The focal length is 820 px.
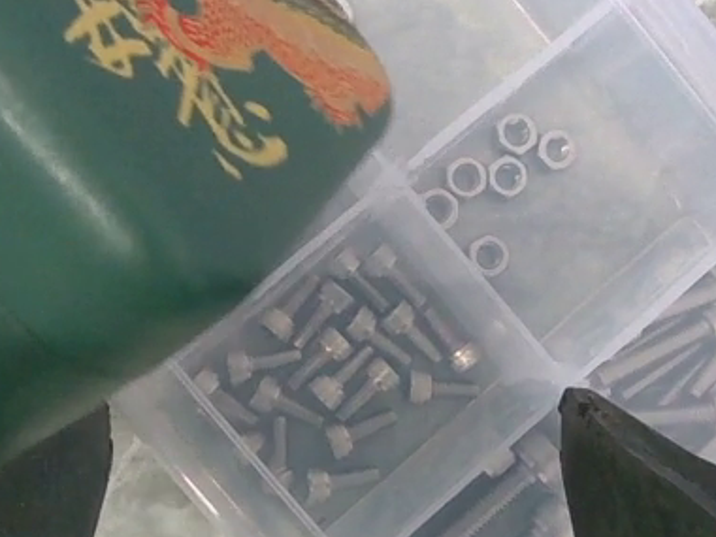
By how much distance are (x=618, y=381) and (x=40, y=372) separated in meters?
0.159

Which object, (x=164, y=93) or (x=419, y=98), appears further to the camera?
(x=419, y=98)

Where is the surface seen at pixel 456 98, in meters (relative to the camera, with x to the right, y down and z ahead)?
(0.024, -0.041, 0.199)

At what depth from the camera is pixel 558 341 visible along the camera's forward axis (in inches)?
7.76

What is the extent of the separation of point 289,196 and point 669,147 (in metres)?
0.153

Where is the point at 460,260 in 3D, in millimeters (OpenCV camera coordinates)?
(25, -2, 196)

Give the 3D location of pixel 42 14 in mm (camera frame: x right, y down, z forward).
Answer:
(-25, -20, 65)

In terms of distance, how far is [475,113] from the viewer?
199mm

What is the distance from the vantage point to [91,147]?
63 mm

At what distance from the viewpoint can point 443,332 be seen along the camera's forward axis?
7.65 inches

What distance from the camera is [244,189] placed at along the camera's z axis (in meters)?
0.073

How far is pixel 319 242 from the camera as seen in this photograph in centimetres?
19.3

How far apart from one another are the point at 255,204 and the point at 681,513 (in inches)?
2.28

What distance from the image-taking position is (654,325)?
0.200 meters

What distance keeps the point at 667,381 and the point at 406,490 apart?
7.0cm

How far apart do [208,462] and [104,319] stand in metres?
0.129

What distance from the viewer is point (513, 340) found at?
0.643 ft

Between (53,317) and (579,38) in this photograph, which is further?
(579,38)

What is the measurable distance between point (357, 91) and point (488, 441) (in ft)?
0.397

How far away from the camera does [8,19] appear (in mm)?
62

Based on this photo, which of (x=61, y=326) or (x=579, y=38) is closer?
(x=61, y=326)
